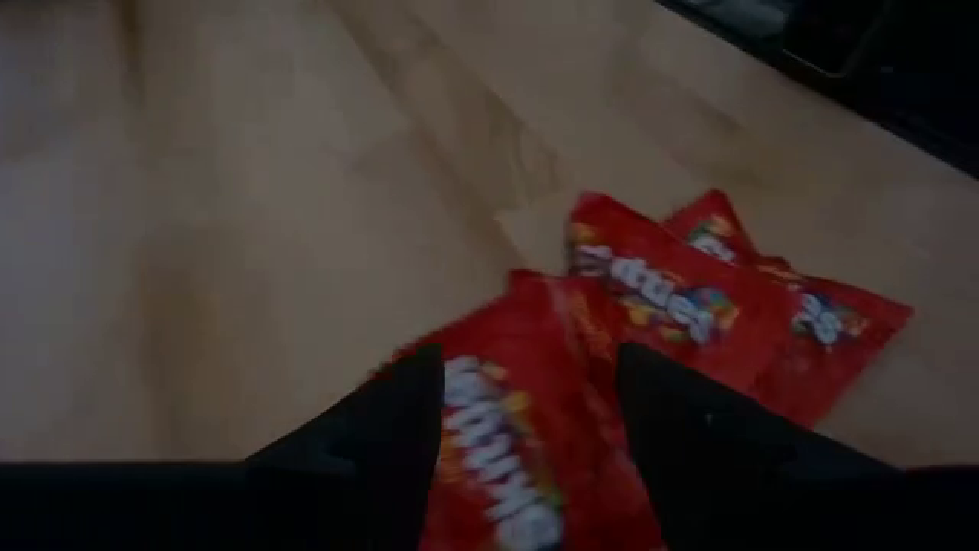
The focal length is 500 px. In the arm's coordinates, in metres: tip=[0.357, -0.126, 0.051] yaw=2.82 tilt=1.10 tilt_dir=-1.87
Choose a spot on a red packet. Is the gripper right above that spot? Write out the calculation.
Red packet: pixel (709, 311)
Where the gripper would land: (537, 437)
Offset right in the image ≈ 0.057 m
Offset up in the image ≈ 0.040 m
Image right, in the arm's axes = (cos(yaw), sin(yaw)) = (cos(2.82), sin(2.82)) = (-0.949, 0.316)
Image up, in the arm's axes = (-sin(yaw), cos(yaw)) = (-0.316, -0.949)
Move = offset right * image right + offset up * image up = 0.057 * (-0.949, 0.316) + 0.040 * (-0.316, -0.949) = (-0.067, -0.020) m
New position = tip + move = (0.357, -0.126) + (-0.067, -0.020) = (0.290, -0.146) m
Length of the move = sqrt((-0.067)^2 + (-0.020)^2) = 0.070 m
Lined up (within 0.02 m)? 0.070 >= 0.02, so no
